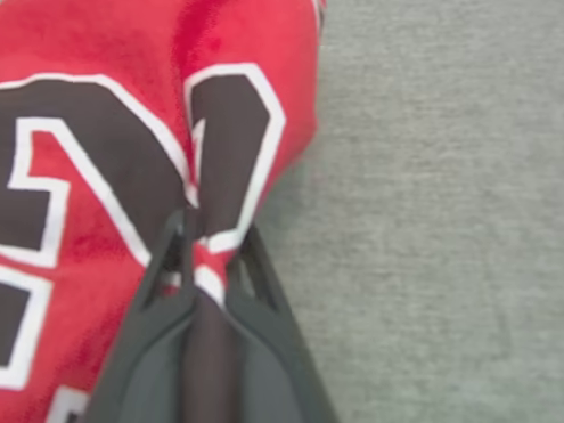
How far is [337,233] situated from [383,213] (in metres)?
0.011

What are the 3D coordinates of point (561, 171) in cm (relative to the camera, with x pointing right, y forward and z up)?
(6.2, 13.1, 0.9)

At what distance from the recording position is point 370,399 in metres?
0.101

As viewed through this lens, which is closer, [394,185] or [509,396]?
[509,396]

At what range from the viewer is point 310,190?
0.424 feet

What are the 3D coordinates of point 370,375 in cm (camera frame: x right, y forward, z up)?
(1.6, 10.4, -3.0)

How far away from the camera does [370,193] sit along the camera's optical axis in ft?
0.421

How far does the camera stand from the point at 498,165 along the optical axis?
0.132 meters

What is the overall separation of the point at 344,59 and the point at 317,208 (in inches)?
2.13

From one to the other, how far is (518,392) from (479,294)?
0.063 feet

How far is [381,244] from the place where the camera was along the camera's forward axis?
0.394ft

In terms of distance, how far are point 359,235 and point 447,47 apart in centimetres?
7.0

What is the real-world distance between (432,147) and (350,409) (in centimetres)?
6.6

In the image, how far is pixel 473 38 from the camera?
16.2 centimetres

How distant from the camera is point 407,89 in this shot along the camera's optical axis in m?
0.149

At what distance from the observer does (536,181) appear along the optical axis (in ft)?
0.424

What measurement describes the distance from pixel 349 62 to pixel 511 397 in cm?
9.6

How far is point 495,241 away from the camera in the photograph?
0.120 meters

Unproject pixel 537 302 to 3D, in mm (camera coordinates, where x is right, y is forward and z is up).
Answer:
(48, 112, -17)
